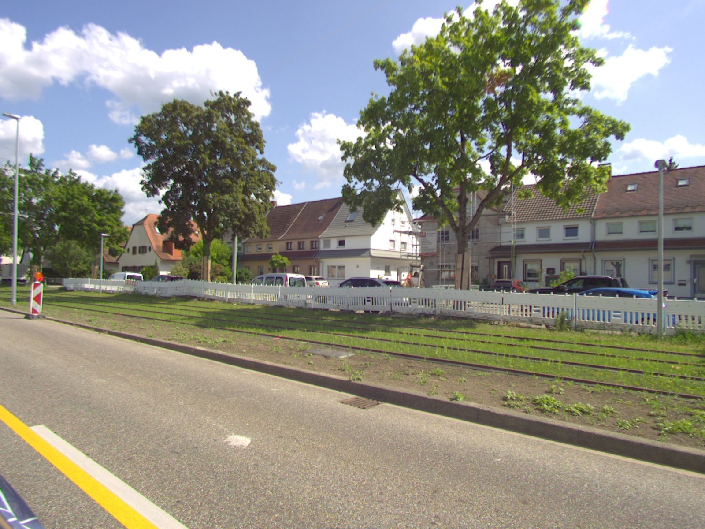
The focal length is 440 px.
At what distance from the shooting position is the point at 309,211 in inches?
2006

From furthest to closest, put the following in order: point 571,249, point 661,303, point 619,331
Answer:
point 571,249 → point 619,331 → point 661,303

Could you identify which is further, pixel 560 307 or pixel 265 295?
pixel 265 295

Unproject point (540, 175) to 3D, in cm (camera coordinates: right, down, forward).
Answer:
(685, -317, 1622)

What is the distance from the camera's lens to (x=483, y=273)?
111ft

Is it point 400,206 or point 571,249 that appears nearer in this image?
point 400,206

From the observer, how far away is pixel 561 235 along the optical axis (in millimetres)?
30713

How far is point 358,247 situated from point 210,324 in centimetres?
2847

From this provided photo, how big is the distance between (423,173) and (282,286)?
8292 mm

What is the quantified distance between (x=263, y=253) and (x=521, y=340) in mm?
41996

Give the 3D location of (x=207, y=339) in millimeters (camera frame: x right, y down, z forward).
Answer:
(-3387, 1699, 10156)

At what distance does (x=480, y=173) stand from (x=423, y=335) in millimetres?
10274

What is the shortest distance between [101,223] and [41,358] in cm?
3280

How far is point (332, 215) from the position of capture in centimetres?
4763

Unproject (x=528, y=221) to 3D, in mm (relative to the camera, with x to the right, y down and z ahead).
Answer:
(12642, -2977, 31858)

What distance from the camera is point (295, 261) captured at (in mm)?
46713

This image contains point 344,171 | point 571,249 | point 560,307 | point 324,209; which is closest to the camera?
point 560,307

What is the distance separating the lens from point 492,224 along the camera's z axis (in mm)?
33627

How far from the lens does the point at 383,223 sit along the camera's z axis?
66.6 feet

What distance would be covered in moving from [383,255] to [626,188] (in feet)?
65.5

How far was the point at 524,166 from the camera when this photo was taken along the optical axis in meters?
16.2

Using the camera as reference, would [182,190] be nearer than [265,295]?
No

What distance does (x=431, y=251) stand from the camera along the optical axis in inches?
1403
